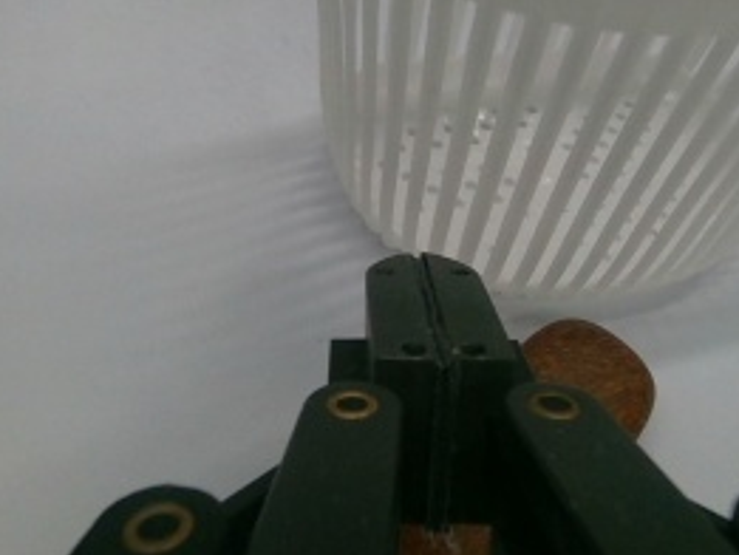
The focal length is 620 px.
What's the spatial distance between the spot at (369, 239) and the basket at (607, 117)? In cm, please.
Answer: Between the spot at (369, 239) and the basket at (607, 117), the distance is 7.7 cm.
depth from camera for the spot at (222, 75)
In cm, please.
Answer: From the lens, the spot at (222, 75) is about 20.3 cm away.
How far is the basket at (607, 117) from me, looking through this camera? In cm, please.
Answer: The range from the camera to the basket at (607, 117) is 10.6 cm.
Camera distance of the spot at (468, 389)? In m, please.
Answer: The spot at (468, 389) is at a depth of 0.076 m.
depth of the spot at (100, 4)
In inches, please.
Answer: The distance between the lens and the spot at (100, 4) is 8.7 in.
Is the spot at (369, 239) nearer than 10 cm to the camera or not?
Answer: No
